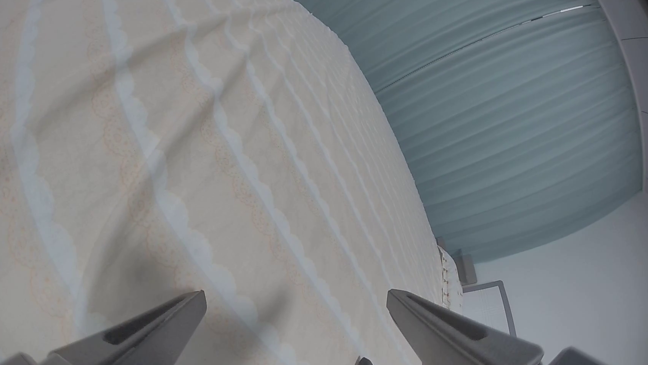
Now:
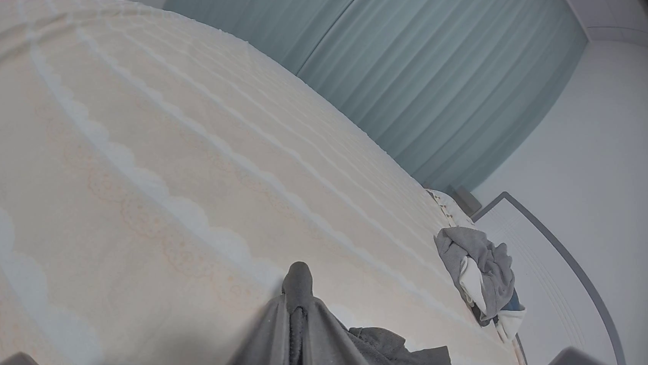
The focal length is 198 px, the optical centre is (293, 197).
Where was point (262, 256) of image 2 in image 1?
[360, 337]
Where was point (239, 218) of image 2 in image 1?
[357, 318]
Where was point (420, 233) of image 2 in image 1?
hidden
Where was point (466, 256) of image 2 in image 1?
hidden
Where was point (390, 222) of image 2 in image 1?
hidden
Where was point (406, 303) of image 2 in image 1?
[394, 357]
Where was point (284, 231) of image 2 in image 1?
[368, 321]
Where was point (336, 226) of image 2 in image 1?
[384, 313]
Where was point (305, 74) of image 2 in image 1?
[383, 96]
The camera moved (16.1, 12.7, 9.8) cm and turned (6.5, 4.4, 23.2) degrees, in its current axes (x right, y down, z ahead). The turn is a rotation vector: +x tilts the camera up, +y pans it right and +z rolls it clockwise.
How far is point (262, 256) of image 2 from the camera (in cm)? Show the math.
Match in image 1: (360, 337)
Lens distortion: too large to triangulate
Depth ≈ 11.2 cm
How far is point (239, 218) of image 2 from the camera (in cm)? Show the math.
Match in image 1: (357, 318)
Lens distortion: too large to triangulate
Depth ≈ 12.1 cm
